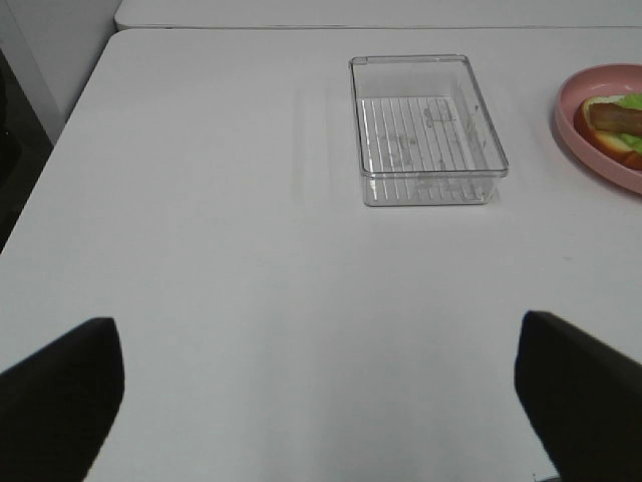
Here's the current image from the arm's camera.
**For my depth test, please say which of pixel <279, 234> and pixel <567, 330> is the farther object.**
pixel <279, 234>

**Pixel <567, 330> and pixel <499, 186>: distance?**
41.9 cm

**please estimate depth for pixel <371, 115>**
57.2 cm

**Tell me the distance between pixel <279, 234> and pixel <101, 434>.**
35.0 cm

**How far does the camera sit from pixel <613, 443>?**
8.7 cm

